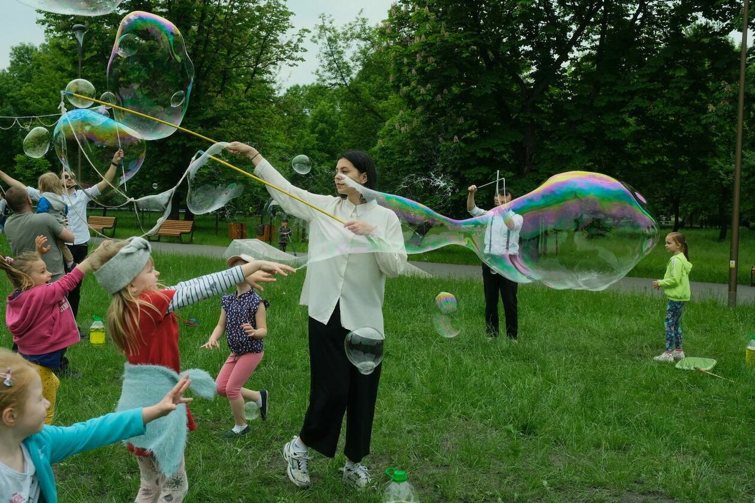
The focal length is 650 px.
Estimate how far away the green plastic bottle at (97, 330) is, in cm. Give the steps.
Opposite edges: (97, 316), (97, 345)
Actual size ≈ 32.7 cm
Size in the image = 345 - 316 = 29 px
Distance = focal length * actual size / size in the image = 650 * 32.7 / 29 = 732.9 cm
